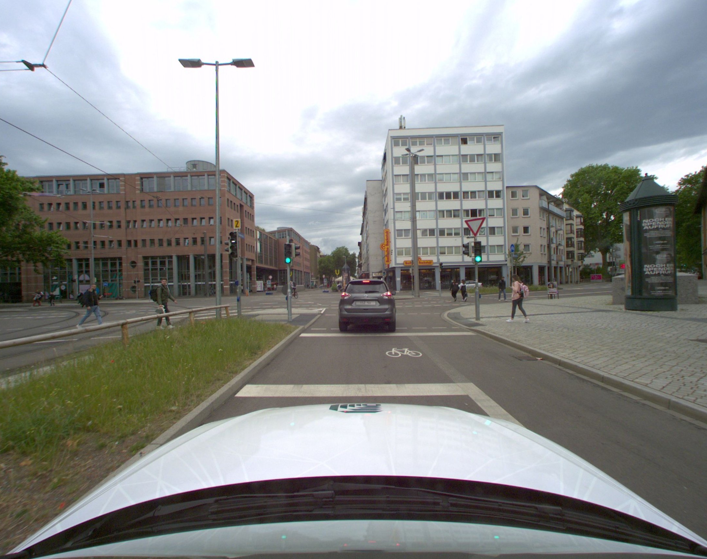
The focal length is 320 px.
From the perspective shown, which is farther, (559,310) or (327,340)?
(559,310)

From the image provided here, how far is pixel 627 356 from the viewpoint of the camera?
5797 mm

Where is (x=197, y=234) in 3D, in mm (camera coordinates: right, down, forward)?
(-25137, -7063, 50722)

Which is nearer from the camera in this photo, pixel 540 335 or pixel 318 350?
pixel 318 350

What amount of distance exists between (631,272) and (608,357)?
990 cm

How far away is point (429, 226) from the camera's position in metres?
49.0

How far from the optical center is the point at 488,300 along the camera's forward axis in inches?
942

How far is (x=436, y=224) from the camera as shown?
48928 mm

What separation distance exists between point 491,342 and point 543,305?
11466mm

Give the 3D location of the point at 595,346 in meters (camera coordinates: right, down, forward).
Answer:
(5.21, 1.42, 6.81)

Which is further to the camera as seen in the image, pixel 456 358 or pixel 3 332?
pixel 3 332

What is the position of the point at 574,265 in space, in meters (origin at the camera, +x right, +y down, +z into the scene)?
(46.00, -2.80, 65.90)

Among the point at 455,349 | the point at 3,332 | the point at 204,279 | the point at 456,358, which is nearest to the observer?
the point at 456,358

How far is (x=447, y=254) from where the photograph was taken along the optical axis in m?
49.0

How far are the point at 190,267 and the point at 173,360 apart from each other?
170 feet

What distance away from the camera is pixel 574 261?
62383mm

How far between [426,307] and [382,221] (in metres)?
46.0

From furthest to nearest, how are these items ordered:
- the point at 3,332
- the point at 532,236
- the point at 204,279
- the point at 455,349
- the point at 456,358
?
the point at 204,279
the point at 532,236
the point at 3,332
the point at 455,349
the point at 456,358

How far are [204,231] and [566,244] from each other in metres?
62.7

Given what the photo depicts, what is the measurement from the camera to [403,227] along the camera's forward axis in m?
49.0

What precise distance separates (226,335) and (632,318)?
12857 mm

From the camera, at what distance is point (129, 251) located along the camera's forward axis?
5088 cm

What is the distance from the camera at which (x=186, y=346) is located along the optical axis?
5562 millimetres
